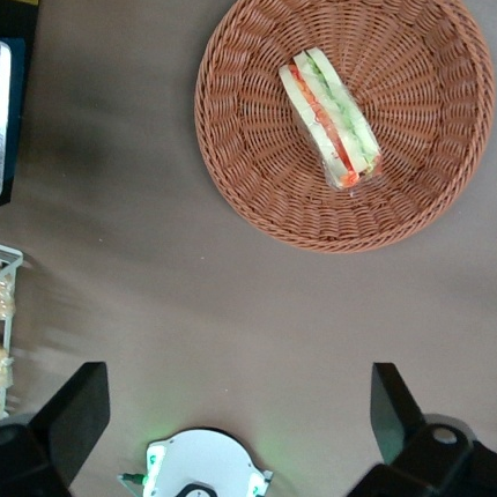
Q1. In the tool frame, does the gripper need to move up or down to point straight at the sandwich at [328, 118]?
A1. up

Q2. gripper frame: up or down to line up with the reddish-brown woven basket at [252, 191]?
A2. up

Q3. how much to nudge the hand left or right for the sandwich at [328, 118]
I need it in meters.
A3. right: 0.061 m

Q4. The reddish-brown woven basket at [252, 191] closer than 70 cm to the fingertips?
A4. yes

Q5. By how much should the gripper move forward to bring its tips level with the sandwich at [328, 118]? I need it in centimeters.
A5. ~27.1 cm

